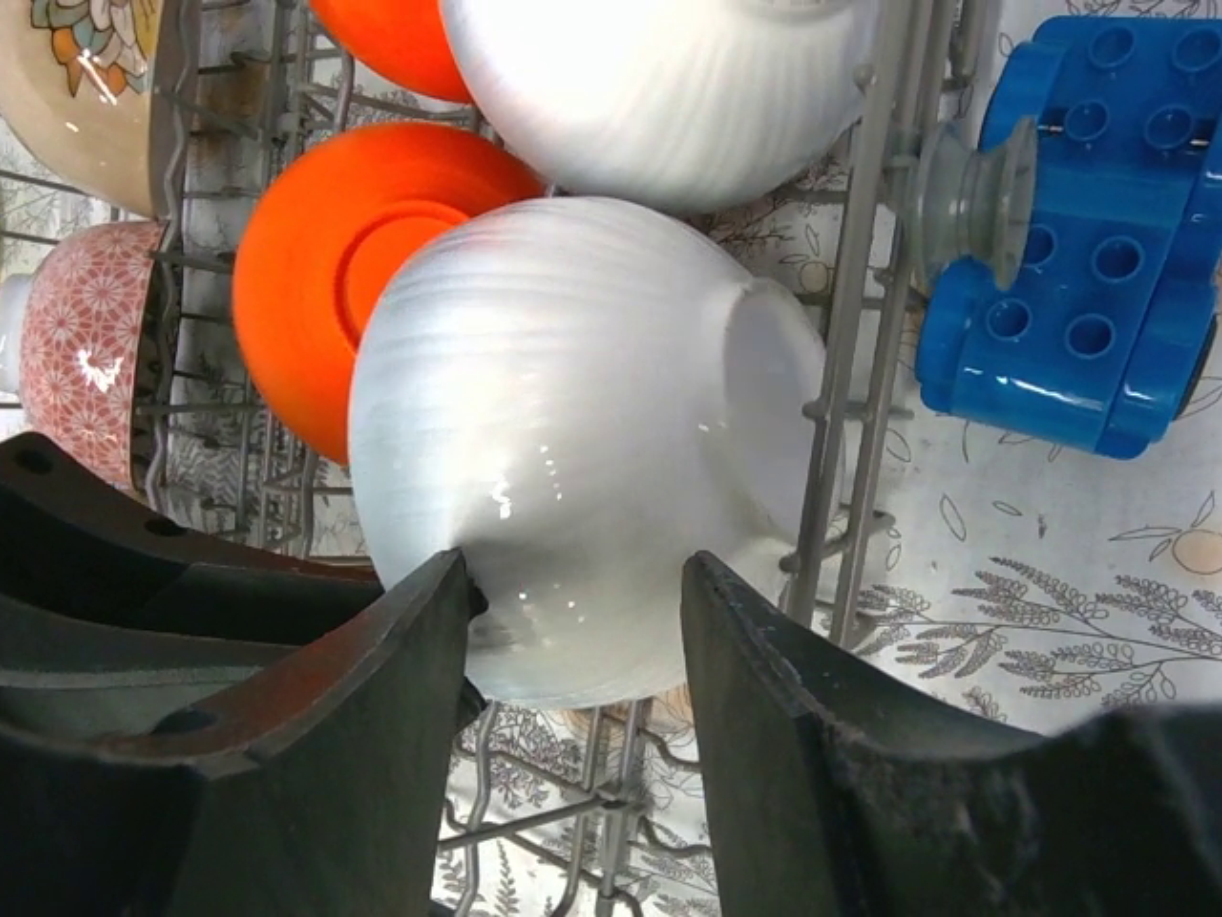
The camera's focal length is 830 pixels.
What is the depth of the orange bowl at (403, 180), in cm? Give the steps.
True size ≈ 9.4 cm
Edges: (260, 390), (450, 127)
Size in pixels = √((450 - 260)² + (390 - 127)²) = 324 px
Depth = focal length · true size / size in pixels = 830 · 9.4 / 324 = 24.1 cm
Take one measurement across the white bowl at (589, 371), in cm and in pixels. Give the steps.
True size ≈ 10.3 cm
Edges: (537, 705), (614, 200)
Size in pixels = √((614 - 537)² + (705 - 200)²) = 511 px
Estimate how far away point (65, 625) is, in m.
0.147
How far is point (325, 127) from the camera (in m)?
0.347
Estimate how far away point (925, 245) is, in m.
0.149
